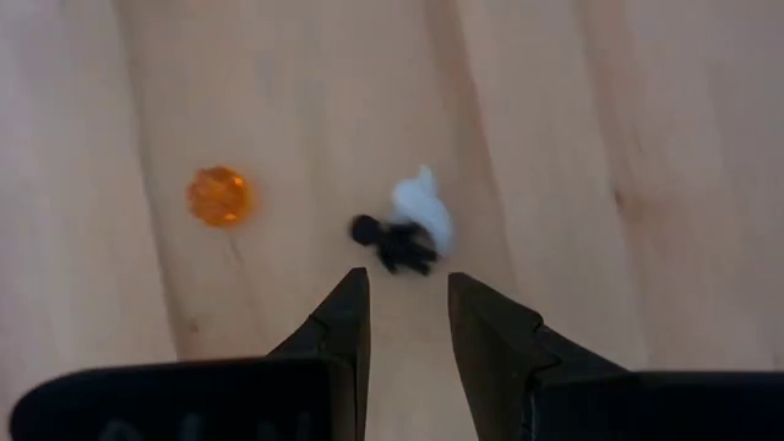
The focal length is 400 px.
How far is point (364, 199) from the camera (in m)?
0.158
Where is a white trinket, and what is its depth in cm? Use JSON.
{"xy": [424, 211], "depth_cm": 15.6}
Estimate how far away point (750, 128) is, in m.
0.157
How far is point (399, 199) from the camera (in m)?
0.157
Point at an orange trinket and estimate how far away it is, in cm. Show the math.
Location: (219, 195)
Endpoints: (188, 197), (251, 197)
Apparent span = 251 - 188 = 63 px
Physical span ~ 2.4 cm
Distance from the camera = focal length * physical span / apparent span = 400 * 2.4 / 63 = 15.2 cm
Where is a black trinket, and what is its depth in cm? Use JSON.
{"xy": [392, 240], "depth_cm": 15.1}
